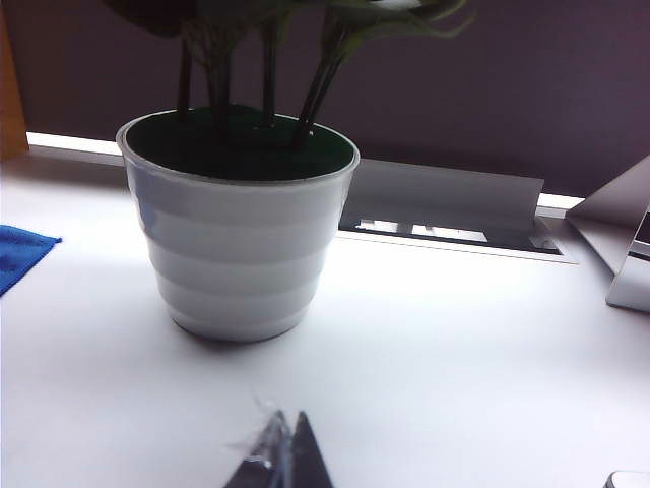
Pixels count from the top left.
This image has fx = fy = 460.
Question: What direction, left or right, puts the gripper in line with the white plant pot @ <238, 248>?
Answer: left

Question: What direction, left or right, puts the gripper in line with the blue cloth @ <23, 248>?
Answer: left

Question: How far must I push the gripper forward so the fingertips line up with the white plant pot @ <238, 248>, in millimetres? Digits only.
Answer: 185

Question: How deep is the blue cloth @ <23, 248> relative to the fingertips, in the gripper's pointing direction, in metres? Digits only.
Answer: 0.294

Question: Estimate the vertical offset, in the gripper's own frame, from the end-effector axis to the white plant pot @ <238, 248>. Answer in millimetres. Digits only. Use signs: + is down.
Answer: 61

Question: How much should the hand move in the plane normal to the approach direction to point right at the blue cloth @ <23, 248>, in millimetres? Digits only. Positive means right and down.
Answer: [-271, 124]

